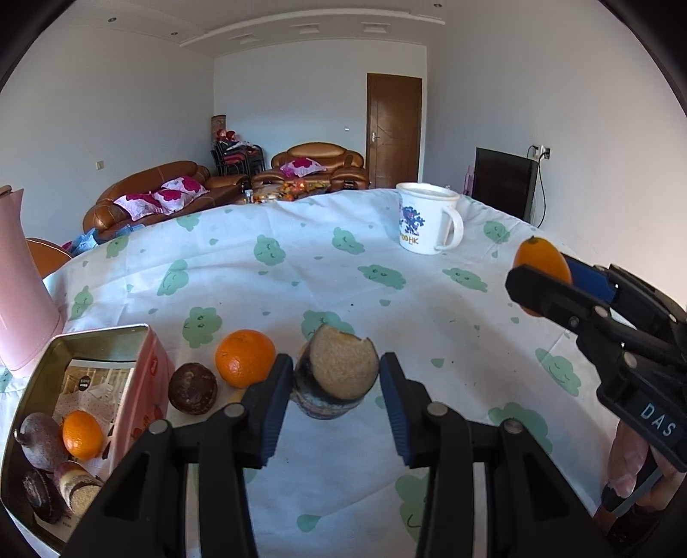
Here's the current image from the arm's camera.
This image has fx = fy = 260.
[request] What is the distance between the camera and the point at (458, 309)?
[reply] 26.5 cm.
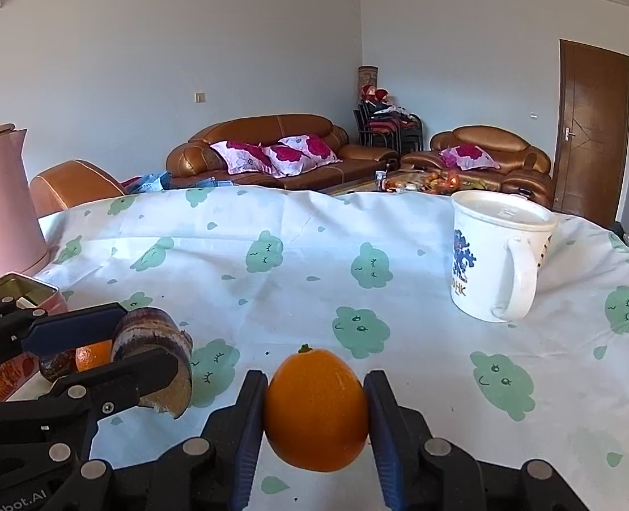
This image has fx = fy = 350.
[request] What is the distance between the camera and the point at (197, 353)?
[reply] 24.2 cm.
